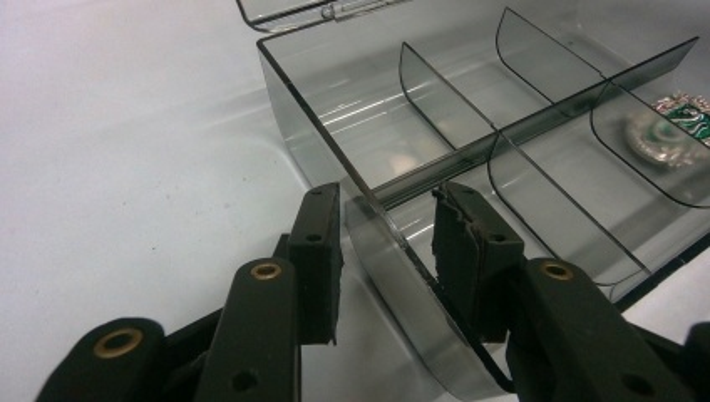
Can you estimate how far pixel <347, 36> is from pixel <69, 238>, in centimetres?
Best guess: 12.4 cm.
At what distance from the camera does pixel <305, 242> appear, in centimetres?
7.1 cm or so.
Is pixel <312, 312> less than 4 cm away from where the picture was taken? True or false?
false
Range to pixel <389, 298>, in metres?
Somewhere near 0.111 m.
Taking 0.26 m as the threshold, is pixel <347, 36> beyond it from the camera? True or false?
false
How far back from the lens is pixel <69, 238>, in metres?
Close to 0.127 m.
